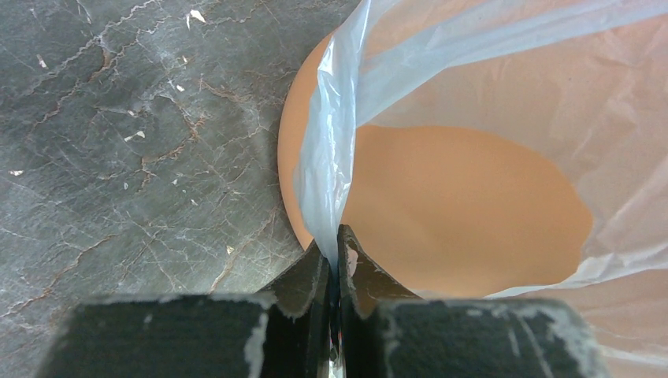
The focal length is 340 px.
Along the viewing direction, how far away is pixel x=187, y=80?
17.7 cm
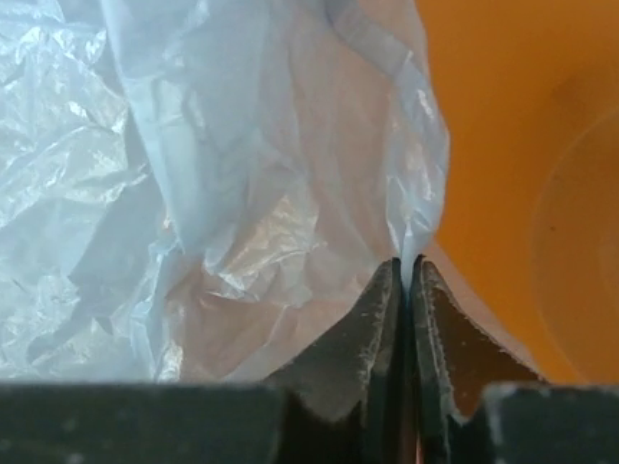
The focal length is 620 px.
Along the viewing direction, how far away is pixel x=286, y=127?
21.1 cm
